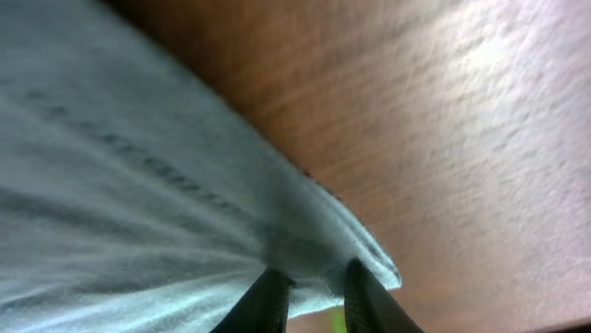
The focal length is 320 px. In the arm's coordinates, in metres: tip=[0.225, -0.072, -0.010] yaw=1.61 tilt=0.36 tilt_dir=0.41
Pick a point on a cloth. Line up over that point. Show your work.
Cloth: pixel (157, 204)
Going straight down, the gripper lands at: (313, 274)
Gap right in the picture ≈ -0.036 m
Gap up in the picture ≈ 0.033 m
Picture right, in the arm's axes = (cos(yaw), sin(yaw)) = (cos(1.61), sin(1.61)) = (-0.039, 0.999)
Picture up, in the arm's axes = (-sin(yaw), cos(yaw)) = (-0.999, -0.039)
Move = gap right × picture right + gap up × picture up = -0.036 × (-0.039, 0.999) + 0.033 × (-0.999, -0.039) = (-0.032, -0.037) m
Goal = tip + move = (0.225, -0.072) + (-0.032, -0.037) = (0.193, -0.109) m
Distance to move = √((-0.032)² + (-0.037)²) = 0.049 m
Already lined up (within 0.02 m)? 0.049 ≥ 0.02, so no
